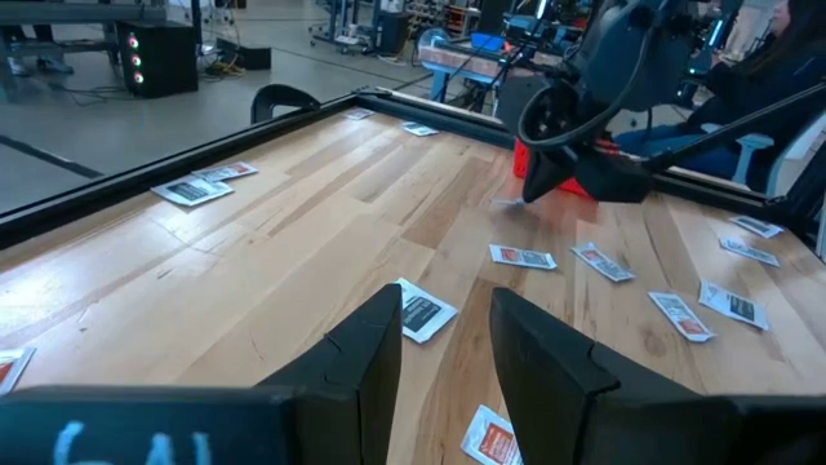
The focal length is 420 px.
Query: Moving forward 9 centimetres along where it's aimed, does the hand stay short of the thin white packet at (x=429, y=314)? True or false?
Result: true
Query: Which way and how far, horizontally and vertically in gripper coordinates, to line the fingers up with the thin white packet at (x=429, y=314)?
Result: 0.1 centimetres to the left, 11.2 centimetres down
